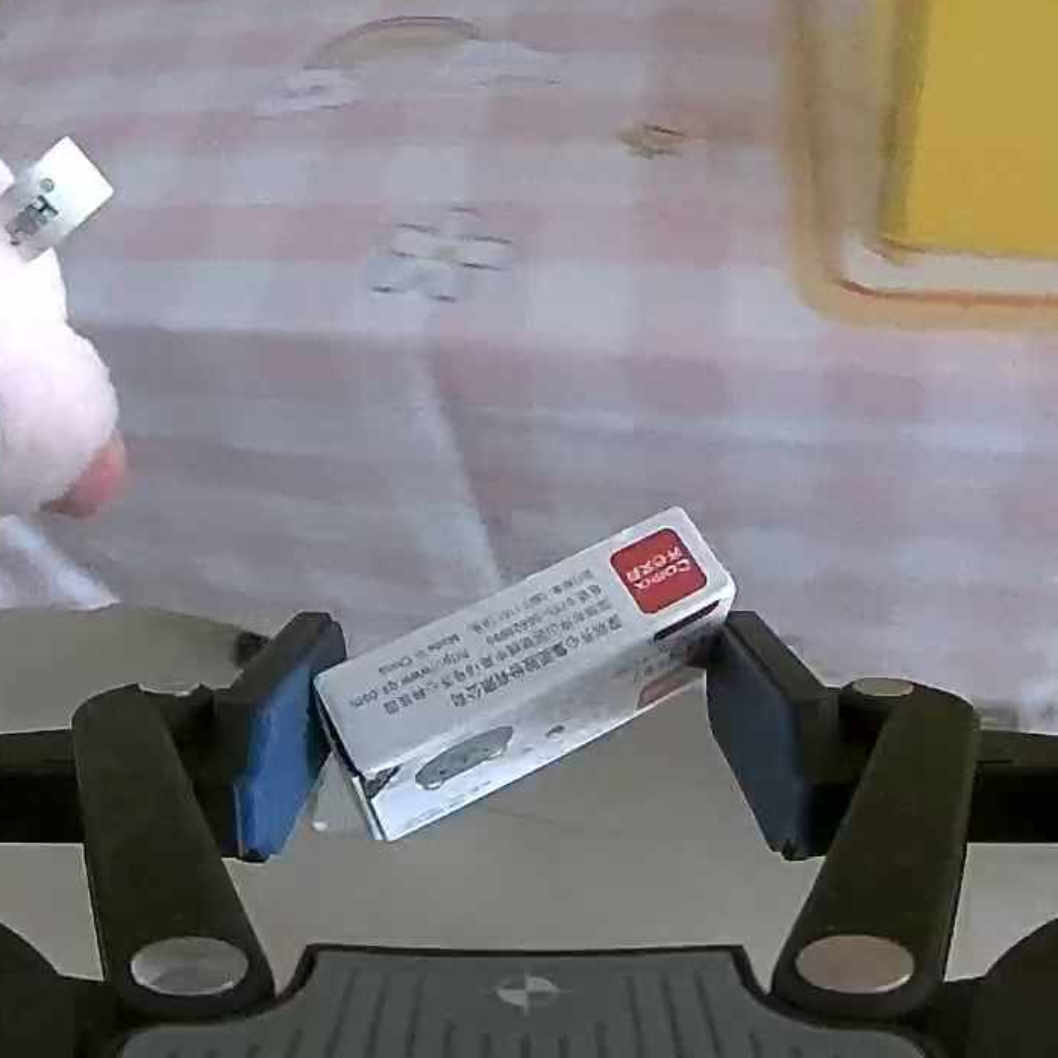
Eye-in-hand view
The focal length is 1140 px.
Of the table seen at <714, 211> and the small carton seen at <525, 673>, the camera is farther from the table.
The estimated length of the small carton seen at <525, 673> is 2 inches.
